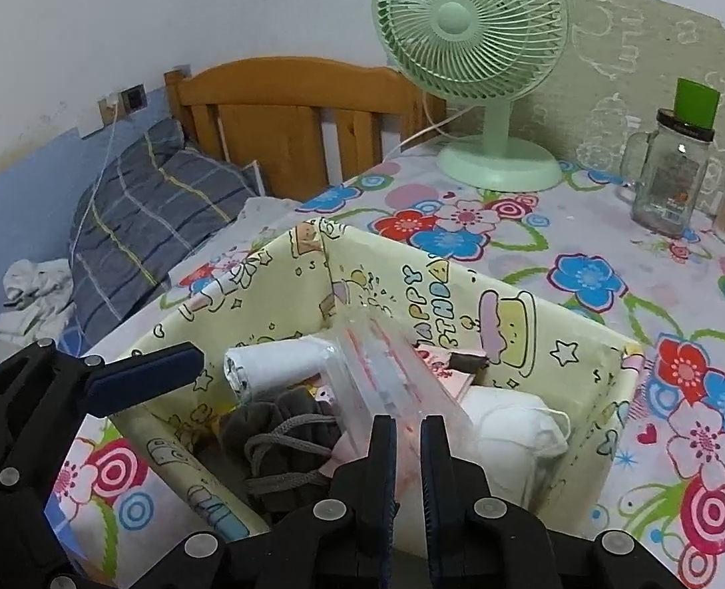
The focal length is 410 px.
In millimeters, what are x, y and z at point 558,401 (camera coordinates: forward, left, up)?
(182, -96, -52)

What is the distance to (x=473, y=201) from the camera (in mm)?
455

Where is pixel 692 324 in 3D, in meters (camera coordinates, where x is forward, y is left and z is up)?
(0.274, -0.287, -0.021)

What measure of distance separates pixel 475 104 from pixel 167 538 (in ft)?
1.592

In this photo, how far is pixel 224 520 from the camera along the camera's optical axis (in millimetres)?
109

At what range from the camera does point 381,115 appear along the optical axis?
72.9 cm

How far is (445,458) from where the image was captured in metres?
0.094

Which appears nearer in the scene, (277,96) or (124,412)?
(124,412)

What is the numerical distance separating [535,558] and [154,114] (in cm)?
145.3

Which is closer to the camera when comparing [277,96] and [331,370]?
[331,370]

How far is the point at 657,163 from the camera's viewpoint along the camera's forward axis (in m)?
0.350

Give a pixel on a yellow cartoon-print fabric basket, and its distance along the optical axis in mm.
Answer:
(575, 349), 164 mm

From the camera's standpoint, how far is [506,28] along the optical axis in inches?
12.43

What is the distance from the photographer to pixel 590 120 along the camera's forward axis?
19.45 inches

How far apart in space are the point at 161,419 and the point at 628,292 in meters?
0.371

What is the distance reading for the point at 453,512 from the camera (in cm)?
7.4

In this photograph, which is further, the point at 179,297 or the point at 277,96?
the point at 277,96

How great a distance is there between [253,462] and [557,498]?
0.123m
